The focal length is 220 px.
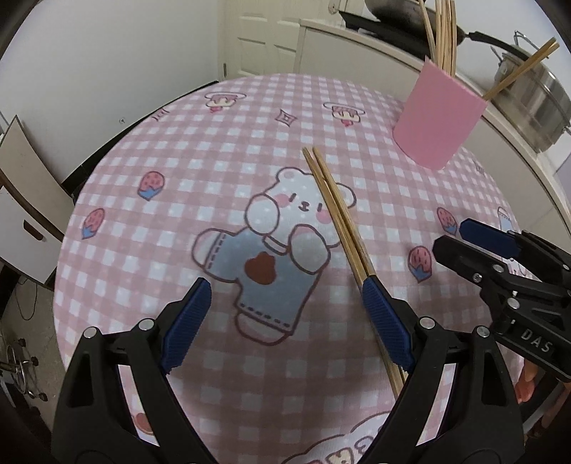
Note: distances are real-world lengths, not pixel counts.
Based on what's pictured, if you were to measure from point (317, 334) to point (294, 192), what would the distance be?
10.4cm

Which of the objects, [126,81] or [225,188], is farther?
[126,81]

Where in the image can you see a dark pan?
(392, 11)

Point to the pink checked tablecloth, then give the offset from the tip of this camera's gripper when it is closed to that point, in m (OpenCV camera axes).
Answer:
(221, 150), offset (-0.059, -0.098, 0.057)

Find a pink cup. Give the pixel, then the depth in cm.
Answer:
(437, 119), 16.6 cm

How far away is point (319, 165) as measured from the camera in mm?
187

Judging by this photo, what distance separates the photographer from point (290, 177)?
0.179 meters

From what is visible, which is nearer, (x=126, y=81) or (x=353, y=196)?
(x=353, y=196)

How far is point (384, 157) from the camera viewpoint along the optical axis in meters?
0.209

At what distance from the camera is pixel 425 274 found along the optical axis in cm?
14.6

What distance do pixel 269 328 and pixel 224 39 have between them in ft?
5.476

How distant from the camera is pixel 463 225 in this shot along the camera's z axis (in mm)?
137

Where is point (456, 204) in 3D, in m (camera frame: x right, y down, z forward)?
(0.185, -0.017, 0.191)

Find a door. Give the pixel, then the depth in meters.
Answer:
(264, 32), 0.915 meters

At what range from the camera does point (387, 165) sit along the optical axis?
0.202 metres

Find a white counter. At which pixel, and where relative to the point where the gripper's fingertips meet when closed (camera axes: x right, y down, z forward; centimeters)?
(357, 39), offset (15.3, -43.3, 21.6)

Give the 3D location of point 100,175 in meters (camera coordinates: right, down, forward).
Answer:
(-0.189, -0.045, 0.160)

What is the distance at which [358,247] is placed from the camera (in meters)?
0.151

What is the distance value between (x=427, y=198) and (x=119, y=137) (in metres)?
1.611

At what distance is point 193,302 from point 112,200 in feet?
0.446

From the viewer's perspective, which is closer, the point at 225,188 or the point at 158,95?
the point at 225,188

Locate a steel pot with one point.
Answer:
(535, 104)

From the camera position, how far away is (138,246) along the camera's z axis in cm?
13.3
